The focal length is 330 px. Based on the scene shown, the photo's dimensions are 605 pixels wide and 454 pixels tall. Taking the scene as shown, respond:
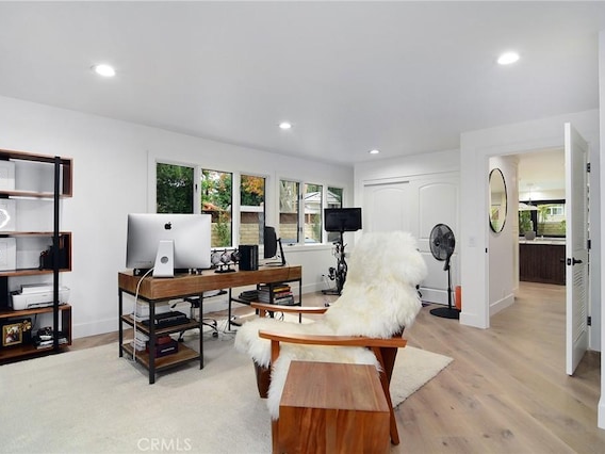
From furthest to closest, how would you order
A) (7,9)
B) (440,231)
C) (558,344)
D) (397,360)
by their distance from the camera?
1. (440,231)
2. (558,344)
3. (397,360)
4. (7,9)

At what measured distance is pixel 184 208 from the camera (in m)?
4.34

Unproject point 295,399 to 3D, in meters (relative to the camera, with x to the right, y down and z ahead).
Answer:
(-0.03, 0.67, 1.29)

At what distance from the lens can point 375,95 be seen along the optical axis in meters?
3.03

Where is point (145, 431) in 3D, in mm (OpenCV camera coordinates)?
(-921, 1192, 1888)

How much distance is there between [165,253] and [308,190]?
3887mm

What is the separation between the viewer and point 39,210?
3.15 m

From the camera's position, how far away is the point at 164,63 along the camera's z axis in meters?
2.37

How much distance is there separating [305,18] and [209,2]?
531mm

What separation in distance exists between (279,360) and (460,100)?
9.39ft

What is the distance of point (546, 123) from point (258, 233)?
3.88 meters

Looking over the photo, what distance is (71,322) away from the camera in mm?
3255

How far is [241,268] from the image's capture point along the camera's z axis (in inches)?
121

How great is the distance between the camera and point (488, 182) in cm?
408

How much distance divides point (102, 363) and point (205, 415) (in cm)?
129

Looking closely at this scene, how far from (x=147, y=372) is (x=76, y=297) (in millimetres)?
1405

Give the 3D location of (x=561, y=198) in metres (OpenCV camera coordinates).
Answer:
(6.68, -0.73, 8.85)

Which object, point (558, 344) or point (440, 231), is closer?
point (558, 344)

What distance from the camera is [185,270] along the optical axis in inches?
115

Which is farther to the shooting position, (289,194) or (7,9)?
(289,194)

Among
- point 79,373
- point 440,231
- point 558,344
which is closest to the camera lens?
point 79,373

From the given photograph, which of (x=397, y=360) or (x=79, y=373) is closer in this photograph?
(x=79, y=373)

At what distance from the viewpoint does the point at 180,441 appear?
181 centimetres
